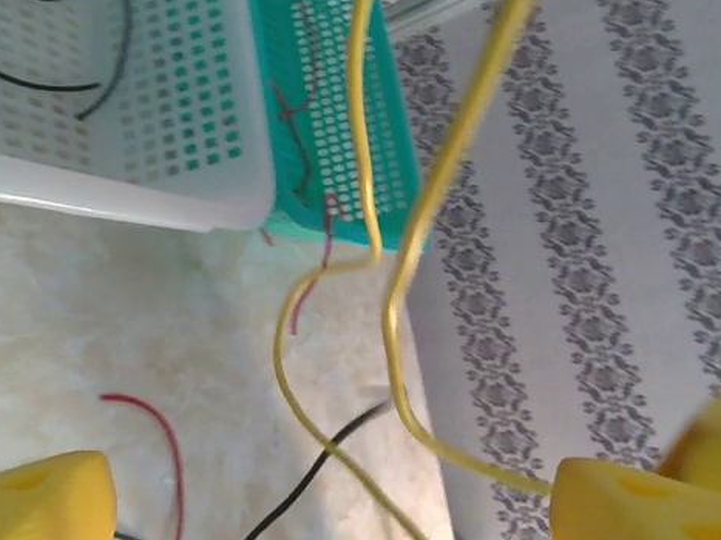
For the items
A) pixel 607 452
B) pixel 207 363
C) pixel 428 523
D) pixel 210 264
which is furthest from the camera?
pixel 607 452

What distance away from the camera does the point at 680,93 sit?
2.333 feet

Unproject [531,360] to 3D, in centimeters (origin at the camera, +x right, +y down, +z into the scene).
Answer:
(21.3, 11.3, 77.2)

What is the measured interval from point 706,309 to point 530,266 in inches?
7.77

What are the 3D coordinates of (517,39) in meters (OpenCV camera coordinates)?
(0.205, -0.301, 0.798)

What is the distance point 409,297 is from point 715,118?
418 millimetres

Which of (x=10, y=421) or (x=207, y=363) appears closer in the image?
(x=10, y=421)

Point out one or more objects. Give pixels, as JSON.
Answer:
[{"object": "yellow cable", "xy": [388, 335]}]

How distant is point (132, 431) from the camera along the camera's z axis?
353mm

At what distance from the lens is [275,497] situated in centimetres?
45.7

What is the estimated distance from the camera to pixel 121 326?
365 millimetres

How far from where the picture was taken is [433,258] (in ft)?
2.75

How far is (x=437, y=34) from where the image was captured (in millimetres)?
850

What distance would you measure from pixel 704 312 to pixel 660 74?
0.28 metres

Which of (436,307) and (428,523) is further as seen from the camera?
(436,307)

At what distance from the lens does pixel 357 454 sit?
1.904ft

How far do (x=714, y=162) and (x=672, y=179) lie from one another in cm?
4.4

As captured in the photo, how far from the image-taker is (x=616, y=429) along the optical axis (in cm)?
72.5
